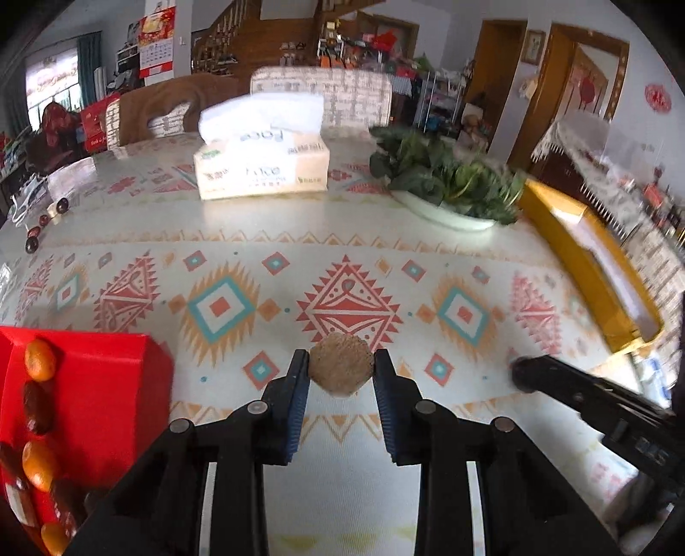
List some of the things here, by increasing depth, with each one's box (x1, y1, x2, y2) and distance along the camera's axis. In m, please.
- tissue pack: [194, 129, 330, 200]; 0.228 m
- green leafy vegetable: [369, 127, 525, 225]; 0.252 m
- white plate: [390, 191, 496, 231]; 0.255 m
- patterned chair: [250, 66, 392, 128]; 0.607 m

